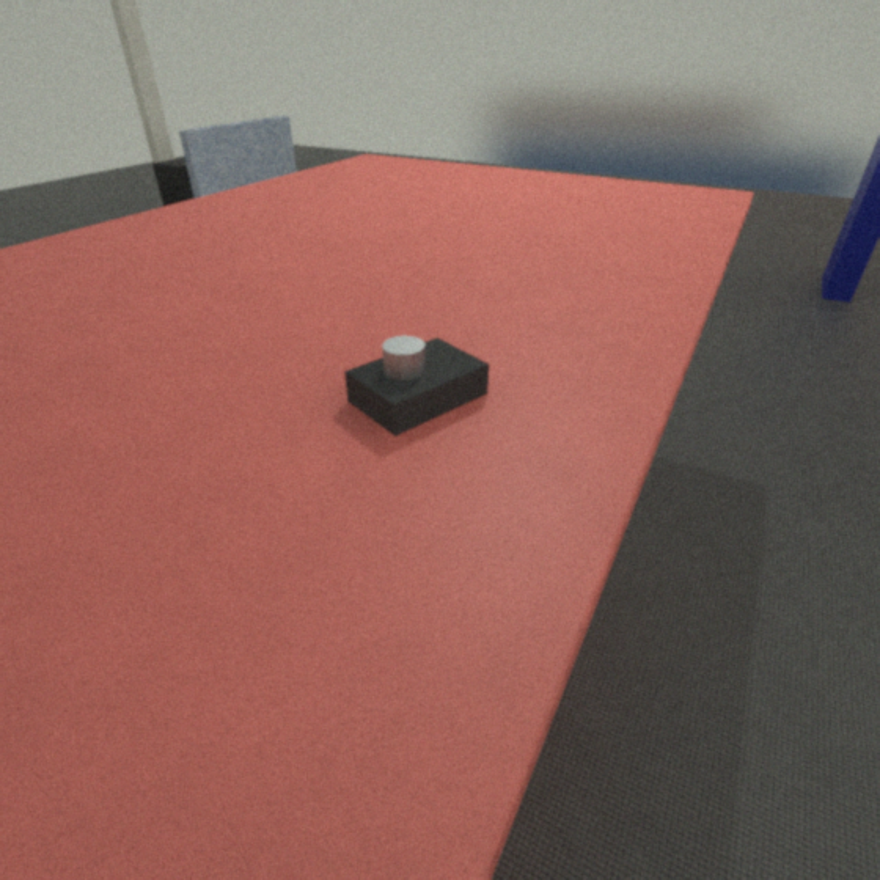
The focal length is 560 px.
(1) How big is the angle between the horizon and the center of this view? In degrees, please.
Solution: 36
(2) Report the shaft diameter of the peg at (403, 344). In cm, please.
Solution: 3.2
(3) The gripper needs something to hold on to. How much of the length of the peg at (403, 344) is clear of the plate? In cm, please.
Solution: 2.2
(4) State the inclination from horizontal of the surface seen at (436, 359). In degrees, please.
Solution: 0
